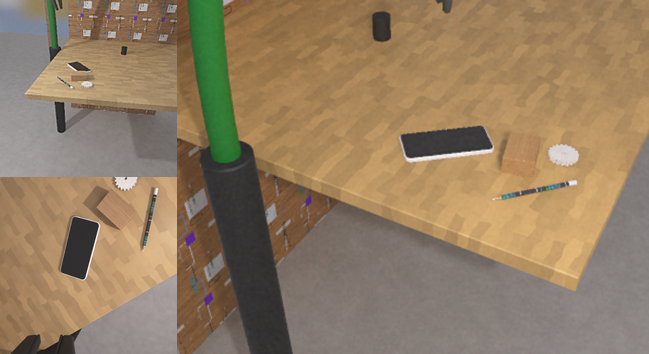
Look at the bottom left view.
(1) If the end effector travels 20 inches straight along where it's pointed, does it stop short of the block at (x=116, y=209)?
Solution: no
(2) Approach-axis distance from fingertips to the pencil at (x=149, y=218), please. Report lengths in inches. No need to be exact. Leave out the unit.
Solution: 11
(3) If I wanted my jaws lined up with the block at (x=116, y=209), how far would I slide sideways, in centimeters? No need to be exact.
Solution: 8 right
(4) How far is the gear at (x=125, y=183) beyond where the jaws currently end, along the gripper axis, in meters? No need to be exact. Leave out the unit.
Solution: 0.32
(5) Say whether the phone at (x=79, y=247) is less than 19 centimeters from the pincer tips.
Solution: no
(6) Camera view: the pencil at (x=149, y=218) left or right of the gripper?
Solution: right
